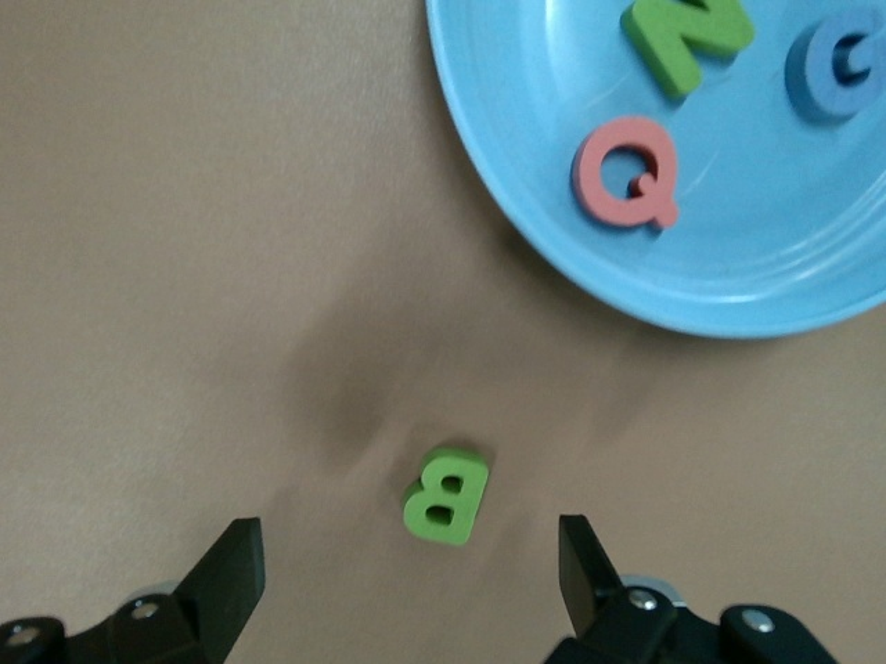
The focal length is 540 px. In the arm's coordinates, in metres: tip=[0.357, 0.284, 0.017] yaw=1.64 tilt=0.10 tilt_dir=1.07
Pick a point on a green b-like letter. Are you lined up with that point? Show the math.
Green b-like letter: pixel (440, 504)
Where the gripper would land: (409, 502)
Error right in the picture ≈ 0.010 m
Error up in the picture ≈ -0.001 m
Picture right, in the arm's axes = (cos(yaw), sin(yaw)) = (cos(1.64), sin(1.64)) = (-0.069, 0.998)
Picture up, in the arm's axes = (-sin(yaw), cos(yaw)) = (-0.998, -0.069)
Move = error right * picture right + error up * picture up = 0.010 * (-0.069, 0.998) + (-0.001) * (-0.998, -0.069) = (0.000, 0.010) m
Target = tip + move = (0.357, 0.284) + (0.000, 0.010) = (0.357, 0.294) m
Length of the move = sqrt(0.000^2 + 0.010^2) = 0.010 m
Lined up (within 0.02 m)? 0.010 < 0.02, so yes
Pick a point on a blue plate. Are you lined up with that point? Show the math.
Blue plate: pixel (773, 252)
Where the gripper would land: (409, 502)
Error right in the picture ≈ 0.125 m
Error up in the picture ≈ 0.082 m
Picture right, in the arm's axes = (cos(yaw), sin(yaw)) = (cos(1.64), sin(1.64)) = (-0.069, 0.998)
Picture up, in the arm's axes = (-sin(yaw), cos(yaw)) = (-0.998, -0.069)
Move = error right * picture right + error up * picture up = 0.125 * (-0.069, 0.998) + 0.082 * (-0.998, -0.069) = (-0.090, 0.119) m
Target = tip + move = (0.357, 0.284) + (-0.090, 0.119) = (0.267, 0.403) m
Length of the move = sqrt((-0.090)^2 + 0.119^2) = 0.149 m
Lined up (within 0.02 m)? 0.149 >= 0.02, so no
